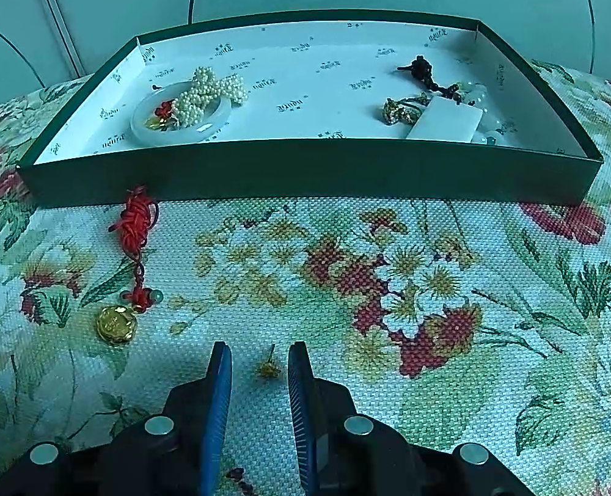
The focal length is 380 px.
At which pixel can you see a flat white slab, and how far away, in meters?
[446, 127], 0.207 meters

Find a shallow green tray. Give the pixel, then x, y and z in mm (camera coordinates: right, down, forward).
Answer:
(309, 173), at (2, -35, 174)

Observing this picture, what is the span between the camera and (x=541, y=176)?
0.164 metres

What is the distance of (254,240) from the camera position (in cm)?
17.2

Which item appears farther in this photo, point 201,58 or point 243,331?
point 201,58

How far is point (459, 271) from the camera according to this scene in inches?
6.16

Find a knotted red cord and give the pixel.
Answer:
[136,225]

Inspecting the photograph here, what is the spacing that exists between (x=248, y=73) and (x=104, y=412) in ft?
0.872

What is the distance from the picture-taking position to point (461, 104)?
0.215m

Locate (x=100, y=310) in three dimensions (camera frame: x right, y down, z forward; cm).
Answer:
(-9.3, 2.8, 15.2)

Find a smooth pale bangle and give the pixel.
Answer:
(144, 127)

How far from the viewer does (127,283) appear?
0.161 metres

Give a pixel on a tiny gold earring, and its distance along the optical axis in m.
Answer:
(269, 368), 0.133 m

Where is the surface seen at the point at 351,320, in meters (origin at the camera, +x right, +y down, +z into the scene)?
(0.018, 0.028, 0.143)

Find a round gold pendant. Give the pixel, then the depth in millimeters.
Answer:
(117,324), 141 millimeters

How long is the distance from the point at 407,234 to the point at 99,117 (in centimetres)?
24.6

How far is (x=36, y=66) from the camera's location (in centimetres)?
36.3

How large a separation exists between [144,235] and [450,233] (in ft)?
0.482

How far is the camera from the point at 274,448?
11.4 cm

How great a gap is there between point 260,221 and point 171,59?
24.6cm

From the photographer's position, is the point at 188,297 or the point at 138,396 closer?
the point at 138,396

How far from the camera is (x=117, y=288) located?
15.9 cm
